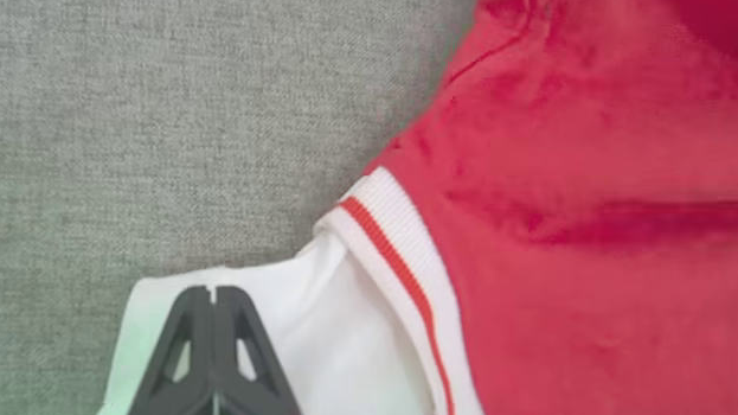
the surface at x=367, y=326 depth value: 13 cm
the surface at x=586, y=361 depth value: 16 cm
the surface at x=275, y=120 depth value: 14 cm
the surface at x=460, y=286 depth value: 14 cm
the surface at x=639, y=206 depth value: 17 cm
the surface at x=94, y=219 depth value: 12 cm
